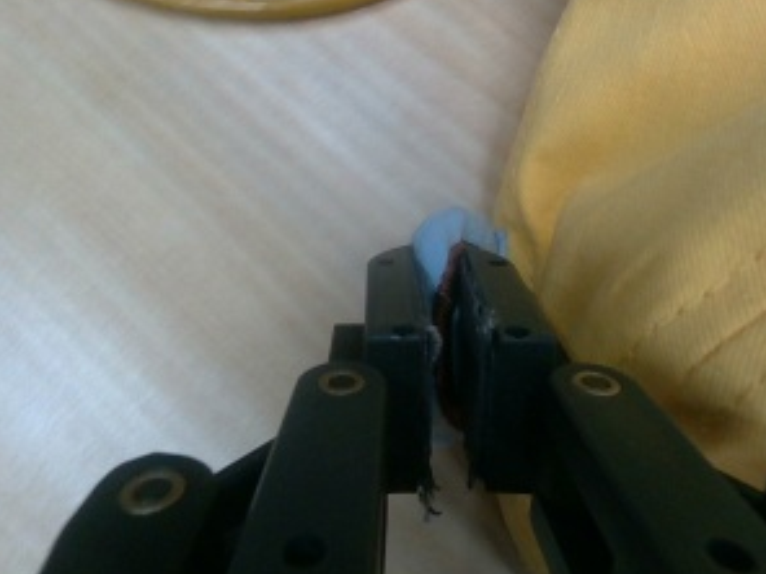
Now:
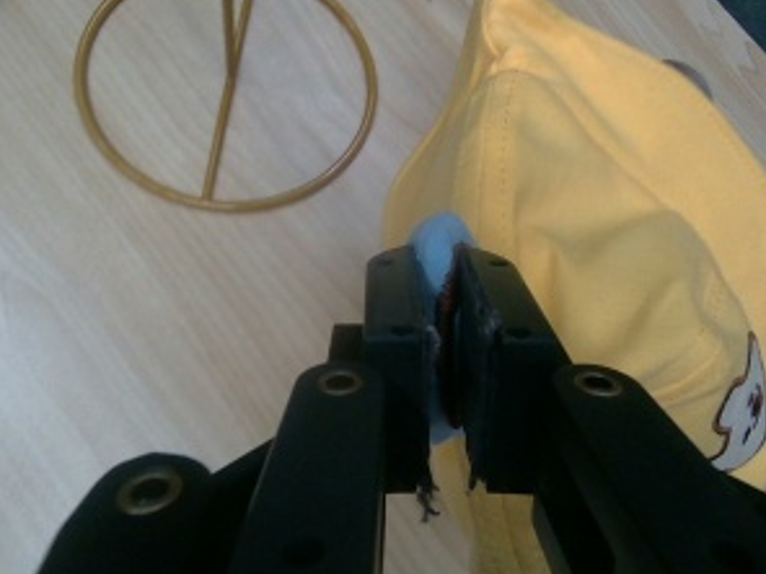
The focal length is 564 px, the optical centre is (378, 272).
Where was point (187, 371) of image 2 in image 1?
[274, 363]
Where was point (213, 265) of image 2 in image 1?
[284, 129]
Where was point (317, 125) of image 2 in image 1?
out of view
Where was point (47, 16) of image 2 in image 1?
out of view
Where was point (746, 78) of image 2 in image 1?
out of view
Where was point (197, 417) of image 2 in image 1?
hidden
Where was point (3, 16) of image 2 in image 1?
out of view
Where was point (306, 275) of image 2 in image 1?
[481, 123]
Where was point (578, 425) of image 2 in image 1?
on the gripper
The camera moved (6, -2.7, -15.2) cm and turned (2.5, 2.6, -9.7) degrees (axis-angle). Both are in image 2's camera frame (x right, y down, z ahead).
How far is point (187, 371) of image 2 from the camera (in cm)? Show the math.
In image 1: (274, 363)
Lens distortion: small
Without the rotation = (274, 363) rotated by (-2.5, -2.6, 9.7) degrees = (230, 368)
Parallax in x = 230 - 187 = 43 px
Pixels from centre = 230 - 378 = -148 px
Depth = (focal length * move right - pixels from centre * move ahead) / parallax = (564 * 6 - (-148) * (-15.2)) / 43 = (3384 - 2249.6) / 43 = 1134.4 / 43 = 26.4 cm
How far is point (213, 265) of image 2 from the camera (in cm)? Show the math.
In image 1: (284, 129)
Lens distortion: small
Without the rotation = (284, 129) rotated by (-2.5, -2.6, 9.7) degrees = (282, 138)
Parallax in y = 138 - 265 = -127 px
Pixels from centre = 138 - 272 = -134 px
Depth = (focal length * move down - pixels from centre * move ahead) / parallax = (564 * (-2.7) - (-134) * (-15.2)) / (-127) = (-1522.8 - 2036.8) / (-127) = -3559.6 / (-127) = 28.0 cm
